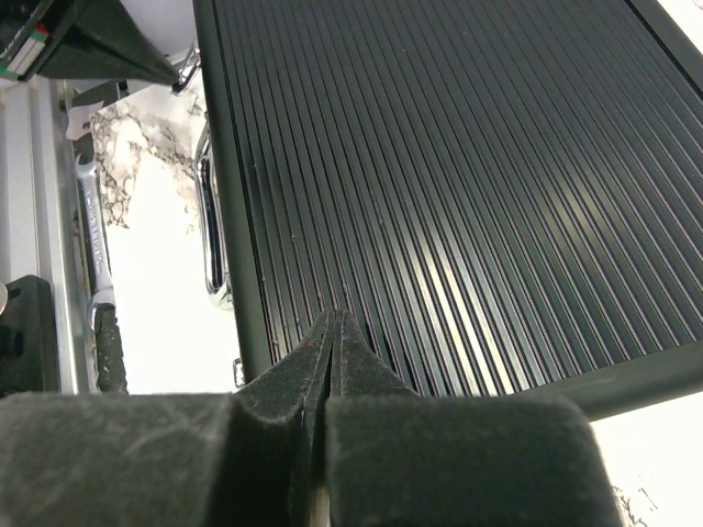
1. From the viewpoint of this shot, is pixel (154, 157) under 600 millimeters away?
yes
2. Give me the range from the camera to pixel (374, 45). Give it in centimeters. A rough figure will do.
roughly 21 centimeters
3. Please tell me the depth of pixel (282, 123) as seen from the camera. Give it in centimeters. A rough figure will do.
roughly 20 centimeters
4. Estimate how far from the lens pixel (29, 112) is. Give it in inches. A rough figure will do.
roughly 13 inches
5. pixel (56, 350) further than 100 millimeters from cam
yes
